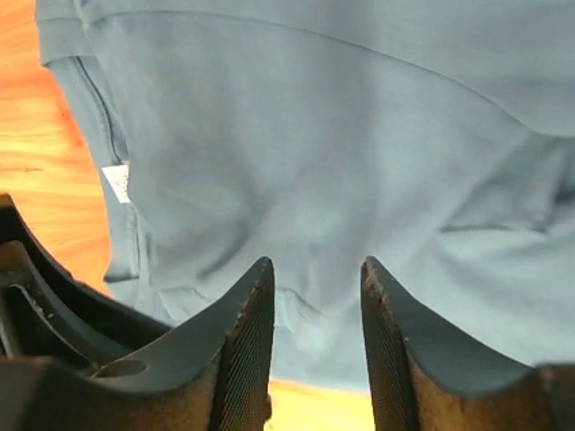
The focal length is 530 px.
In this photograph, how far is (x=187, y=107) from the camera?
0.285m

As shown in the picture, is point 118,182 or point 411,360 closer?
point 411,360

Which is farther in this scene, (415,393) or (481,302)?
(481,302)

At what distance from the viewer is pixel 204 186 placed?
11.73 inches

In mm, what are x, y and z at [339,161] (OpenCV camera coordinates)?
(25, -26, 250)

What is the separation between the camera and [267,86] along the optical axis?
0.255 metres

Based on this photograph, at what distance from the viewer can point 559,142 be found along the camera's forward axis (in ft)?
0.645

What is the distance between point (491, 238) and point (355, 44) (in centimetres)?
10.2

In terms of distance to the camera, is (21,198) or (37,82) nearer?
(37,82)

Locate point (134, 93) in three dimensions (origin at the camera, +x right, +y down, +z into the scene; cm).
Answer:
(-8.6, -6.9, 30.3)

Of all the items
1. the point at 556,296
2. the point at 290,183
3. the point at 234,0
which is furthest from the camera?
the point at 290,183

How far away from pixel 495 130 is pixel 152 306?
240 mm

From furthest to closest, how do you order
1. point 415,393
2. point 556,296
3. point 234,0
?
point 234,0 > point 556,296 > point 415,393

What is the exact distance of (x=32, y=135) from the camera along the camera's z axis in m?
0.370

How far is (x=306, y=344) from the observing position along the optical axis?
30.4 centimetres

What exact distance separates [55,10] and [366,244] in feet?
0.745

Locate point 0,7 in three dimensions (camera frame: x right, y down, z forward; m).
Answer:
(-0.180, -0.131, 0.339)

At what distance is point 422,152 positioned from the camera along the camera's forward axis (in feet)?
0.744

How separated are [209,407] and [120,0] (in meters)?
0.272

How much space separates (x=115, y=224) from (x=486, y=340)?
24.1 centimetres

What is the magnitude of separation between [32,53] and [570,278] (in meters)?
0.332

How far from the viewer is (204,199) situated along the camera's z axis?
11.82 inches

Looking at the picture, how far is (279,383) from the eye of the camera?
0.334m
